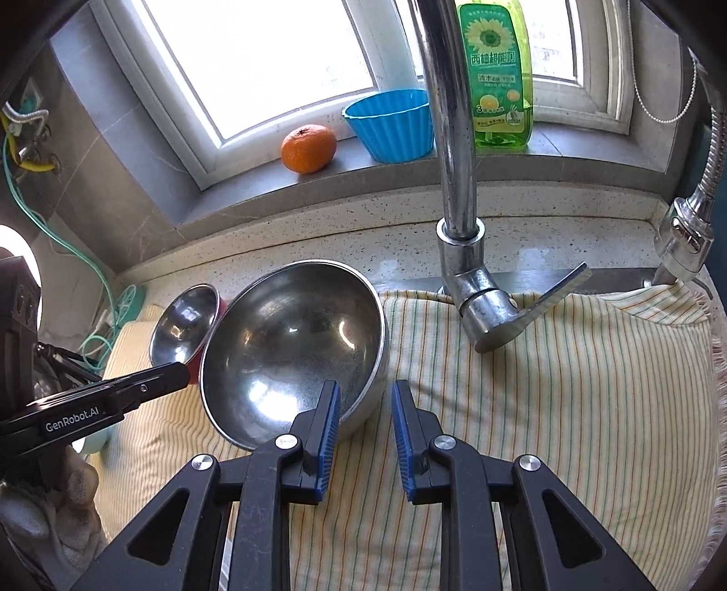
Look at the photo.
chrome faucet visible: Y
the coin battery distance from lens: not in view
proximity winner the blue cup vs the spot at pixel [184, 300]: the blue cup
smaller steel bowl position in the image: [184, 325]
dist the spot at pixel [468, 352] to the large steel bowl @ [291, 346]: 0.136 m
